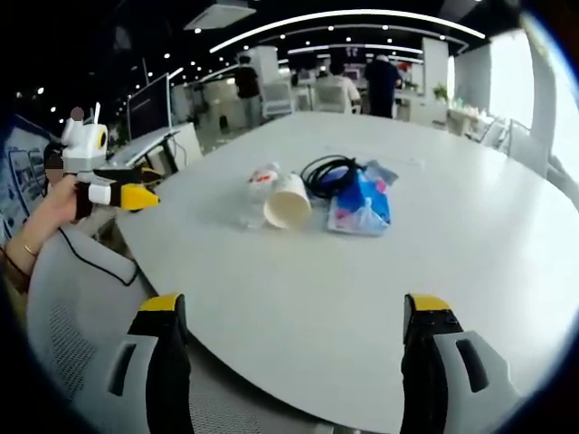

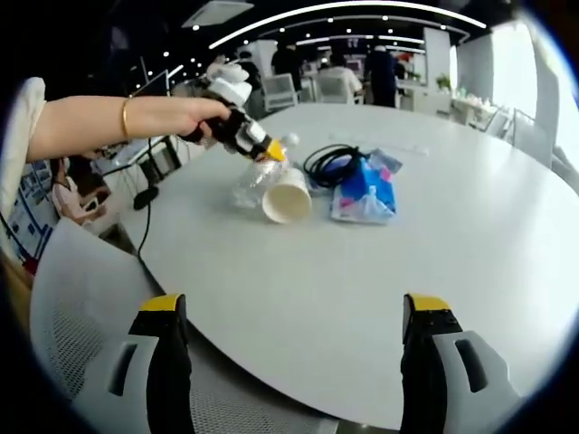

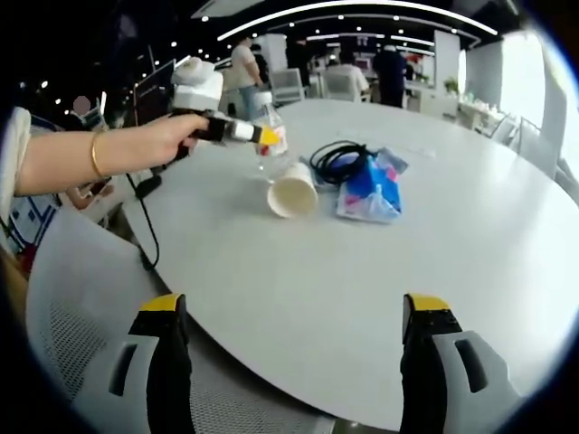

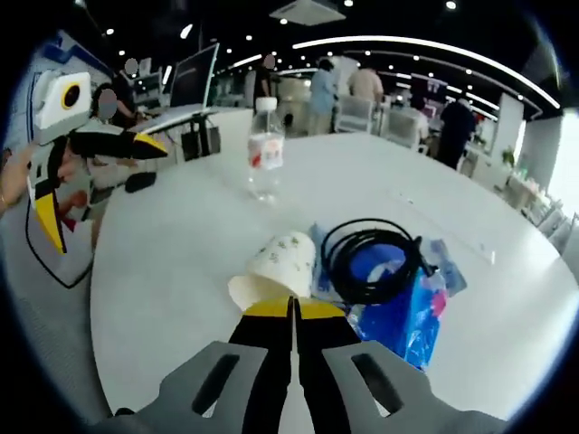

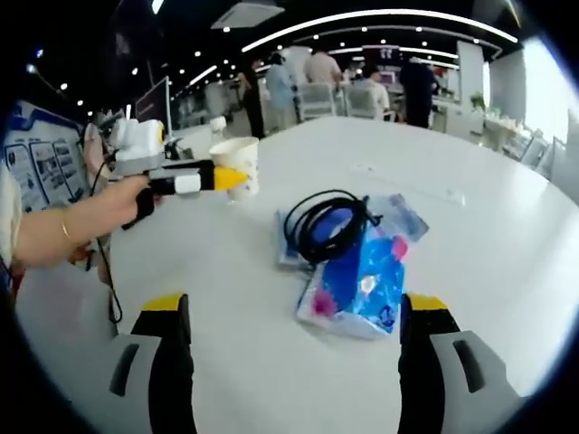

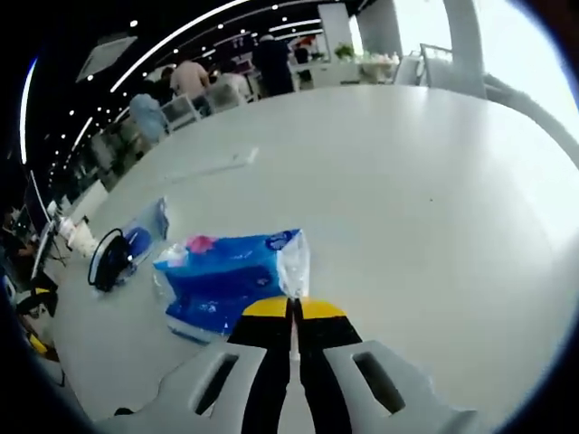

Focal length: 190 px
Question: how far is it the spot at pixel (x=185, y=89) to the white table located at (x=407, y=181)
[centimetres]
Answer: Approx. 296.9 cm

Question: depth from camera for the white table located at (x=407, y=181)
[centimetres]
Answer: Approx. 19.7 cm

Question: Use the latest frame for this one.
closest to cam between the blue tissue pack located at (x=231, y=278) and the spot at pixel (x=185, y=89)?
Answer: The blue tissue pack located at (x=231, y=278)

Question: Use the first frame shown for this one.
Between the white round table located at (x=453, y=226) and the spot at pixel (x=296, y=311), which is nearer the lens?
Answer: The spot at pixel (x=296, y=311)

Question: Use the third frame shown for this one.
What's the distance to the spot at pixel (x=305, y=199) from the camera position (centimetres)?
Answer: Approx. 28.2 cm

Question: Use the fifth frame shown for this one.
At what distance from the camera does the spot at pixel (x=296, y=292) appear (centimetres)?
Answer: Approx. 21.0 cm

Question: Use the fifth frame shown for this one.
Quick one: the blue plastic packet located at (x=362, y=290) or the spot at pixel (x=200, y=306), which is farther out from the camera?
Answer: The spot at pixel (x=200, y=306)

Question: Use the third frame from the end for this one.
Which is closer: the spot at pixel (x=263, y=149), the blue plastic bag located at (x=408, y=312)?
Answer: The blue plastic bag located at (x=408, y=312)

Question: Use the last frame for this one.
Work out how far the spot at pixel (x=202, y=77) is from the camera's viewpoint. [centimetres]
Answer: Approx. 204.8 cm

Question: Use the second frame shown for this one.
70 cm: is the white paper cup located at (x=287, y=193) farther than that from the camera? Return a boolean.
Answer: False

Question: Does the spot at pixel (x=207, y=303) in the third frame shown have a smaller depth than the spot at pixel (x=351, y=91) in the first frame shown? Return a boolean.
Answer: True

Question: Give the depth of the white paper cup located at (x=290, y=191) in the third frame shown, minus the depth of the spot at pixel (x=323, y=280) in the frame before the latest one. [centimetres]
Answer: 8.3 cm

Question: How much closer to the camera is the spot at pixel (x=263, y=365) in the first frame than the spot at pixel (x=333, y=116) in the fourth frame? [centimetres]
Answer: 249.2 cm

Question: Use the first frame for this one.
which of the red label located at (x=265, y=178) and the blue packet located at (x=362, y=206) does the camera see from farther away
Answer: The red label

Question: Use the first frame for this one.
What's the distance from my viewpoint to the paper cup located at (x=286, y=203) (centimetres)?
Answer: Approx. 28.4 cm

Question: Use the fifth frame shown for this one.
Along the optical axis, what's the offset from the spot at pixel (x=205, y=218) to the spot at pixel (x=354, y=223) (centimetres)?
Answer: Approx. -15.0 cm

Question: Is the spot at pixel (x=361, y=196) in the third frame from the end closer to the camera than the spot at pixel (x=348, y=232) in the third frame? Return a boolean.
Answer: False

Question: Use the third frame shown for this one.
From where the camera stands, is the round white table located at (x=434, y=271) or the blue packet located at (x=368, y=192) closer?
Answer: The round white table

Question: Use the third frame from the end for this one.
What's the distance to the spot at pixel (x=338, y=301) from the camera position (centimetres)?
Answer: Approx. 18.0 cm

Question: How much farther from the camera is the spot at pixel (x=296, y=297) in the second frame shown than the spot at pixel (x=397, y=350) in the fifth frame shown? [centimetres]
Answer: 7.5 cm

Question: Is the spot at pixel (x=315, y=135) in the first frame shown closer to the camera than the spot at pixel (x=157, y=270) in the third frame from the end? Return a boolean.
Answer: False

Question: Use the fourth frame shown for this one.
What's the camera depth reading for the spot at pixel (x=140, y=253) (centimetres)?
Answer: Approx. 21.3 cm

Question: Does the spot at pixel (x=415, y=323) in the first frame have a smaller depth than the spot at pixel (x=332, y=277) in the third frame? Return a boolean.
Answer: True

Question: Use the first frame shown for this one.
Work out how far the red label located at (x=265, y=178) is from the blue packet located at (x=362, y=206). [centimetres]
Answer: Approx. 17.6 cm

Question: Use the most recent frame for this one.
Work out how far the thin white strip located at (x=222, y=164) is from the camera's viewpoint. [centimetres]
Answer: Approx. 33.4 cm

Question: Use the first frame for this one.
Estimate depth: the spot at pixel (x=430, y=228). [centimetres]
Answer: Approx. 26.5 cm

